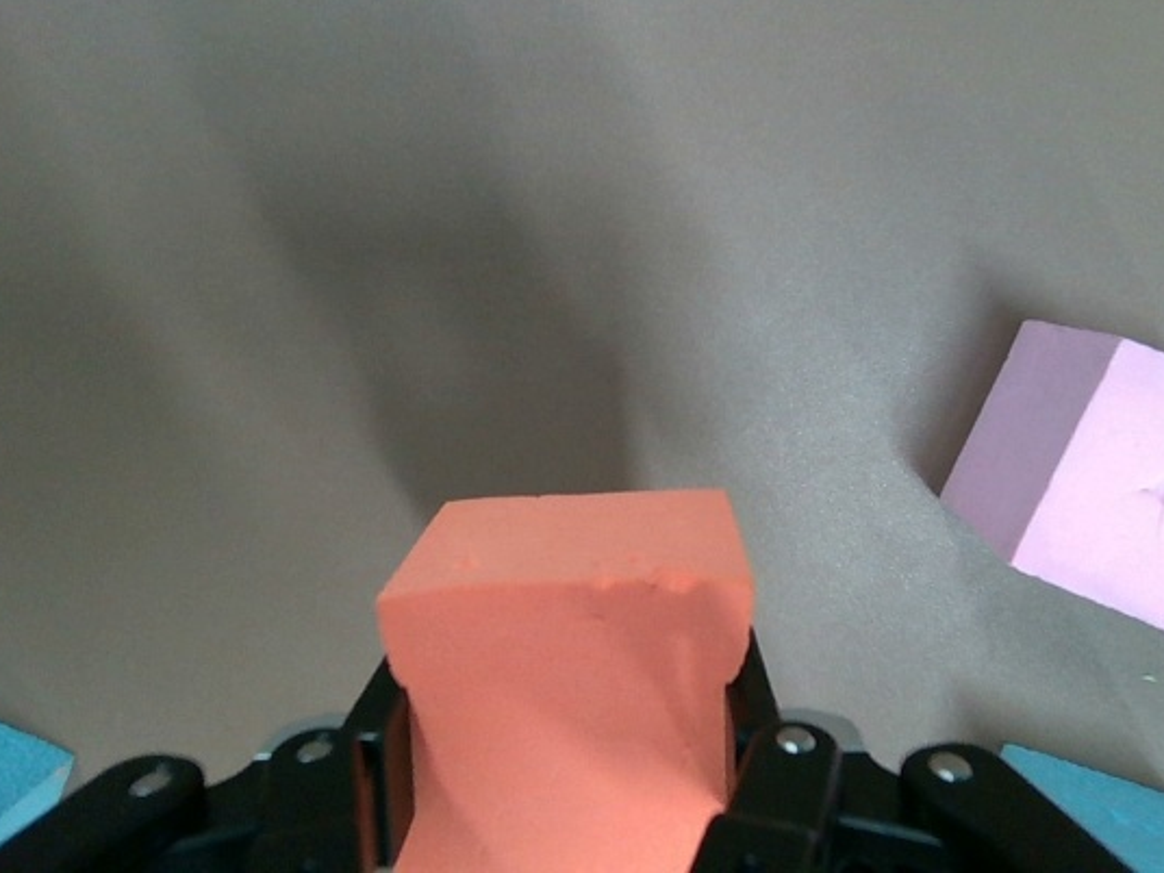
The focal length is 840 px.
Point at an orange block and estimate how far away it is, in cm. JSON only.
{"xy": [567, 633], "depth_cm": 13.3}
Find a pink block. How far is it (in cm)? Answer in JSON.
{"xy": [1132, 481], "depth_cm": 20.3}
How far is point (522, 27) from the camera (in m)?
0.253
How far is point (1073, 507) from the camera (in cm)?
20.4
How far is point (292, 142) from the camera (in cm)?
26.0
